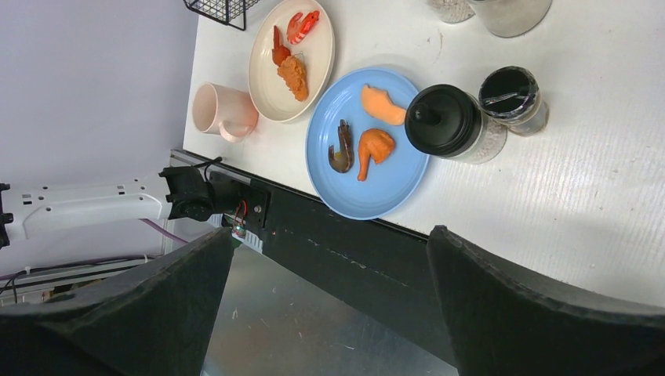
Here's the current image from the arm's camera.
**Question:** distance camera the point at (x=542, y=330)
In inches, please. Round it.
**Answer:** 3 inches

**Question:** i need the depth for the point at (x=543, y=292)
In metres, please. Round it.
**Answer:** 0.08 metres

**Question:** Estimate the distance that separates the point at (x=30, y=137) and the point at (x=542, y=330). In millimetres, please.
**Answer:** 885 millimetres

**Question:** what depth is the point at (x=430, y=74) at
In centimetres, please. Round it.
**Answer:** 41 centimetres

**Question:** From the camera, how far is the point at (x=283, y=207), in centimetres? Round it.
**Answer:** 59 centimetres

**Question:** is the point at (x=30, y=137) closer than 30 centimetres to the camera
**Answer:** No

